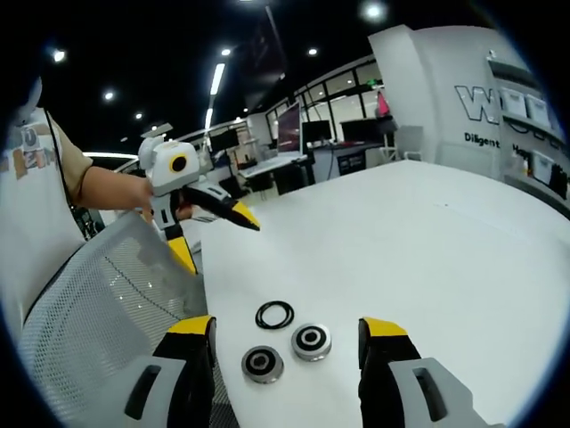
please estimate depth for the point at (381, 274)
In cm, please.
24.9 centimetres
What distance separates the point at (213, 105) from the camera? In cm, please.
331.0 centimetres
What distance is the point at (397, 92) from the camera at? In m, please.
1.499 metres
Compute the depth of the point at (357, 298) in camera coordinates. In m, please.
0.223 metres
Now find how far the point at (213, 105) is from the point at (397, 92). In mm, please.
3592 millimetres
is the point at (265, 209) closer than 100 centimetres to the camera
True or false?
true
